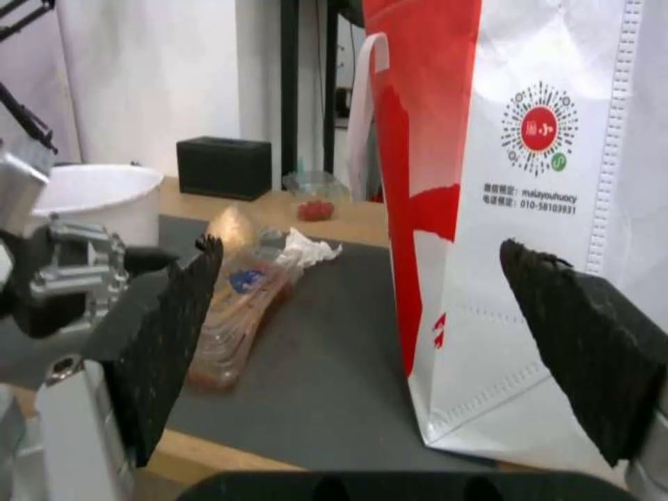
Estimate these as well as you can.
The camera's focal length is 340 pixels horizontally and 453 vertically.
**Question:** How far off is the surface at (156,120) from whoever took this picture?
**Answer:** 97.3 centimetres.

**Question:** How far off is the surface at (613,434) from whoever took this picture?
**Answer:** 7.9 centimetres.

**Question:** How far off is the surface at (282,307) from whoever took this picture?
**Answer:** 44.1 centimetres.

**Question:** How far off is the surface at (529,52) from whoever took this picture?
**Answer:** 22.3 centimetres.

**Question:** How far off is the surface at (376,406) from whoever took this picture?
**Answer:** 31.4 centimetres.

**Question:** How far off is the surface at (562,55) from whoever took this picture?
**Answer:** 21.9 centimetres.

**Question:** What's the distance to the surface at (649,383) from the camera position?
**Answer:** 7.1 centimetres.

